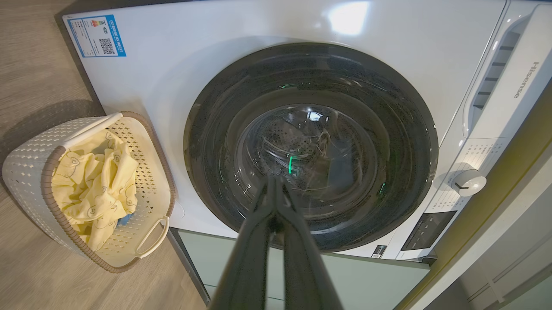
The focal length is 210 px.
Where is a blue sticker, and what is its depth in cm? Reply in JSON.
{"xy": [95, 30], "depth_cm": 36.5}
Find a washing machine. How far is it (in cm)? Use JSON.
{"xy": [363, 98], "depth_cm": 33.4}
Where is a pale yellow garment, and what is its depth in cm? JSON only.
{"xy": [95, 175], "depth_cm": 39.6}
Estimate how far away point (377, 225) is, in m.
0.450
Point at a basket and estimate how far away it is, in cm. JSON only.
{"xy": [152, 207], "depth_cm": 52.7}
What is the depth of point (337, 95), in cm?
34.1
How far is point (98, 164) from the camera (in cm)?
39.4
